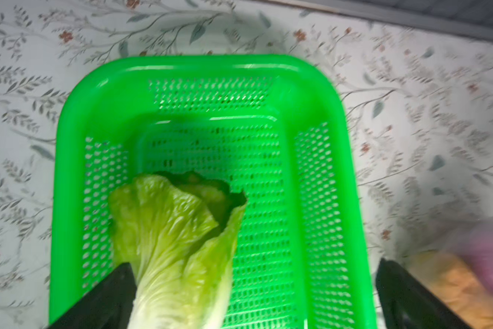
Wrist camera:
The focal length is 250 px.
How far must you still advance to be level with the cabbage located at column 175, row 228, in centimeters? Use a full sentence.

Counting only the direction the gripper points, the cabbage located at column 175, row 228 is ahead of the jaw tips by 9.2 cm.

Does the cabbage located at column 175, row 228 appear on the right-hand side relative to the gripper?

no

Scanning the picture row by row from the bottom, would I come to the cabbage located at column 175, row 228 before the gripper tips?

No.

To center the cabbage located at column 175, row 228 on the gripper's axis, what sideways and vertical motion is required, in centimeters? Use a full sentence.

The alignment correction needed for the cabbage located at column 175, row 228 in the end effector's frame is 6.5 cm to the left and 7.1 cm down.

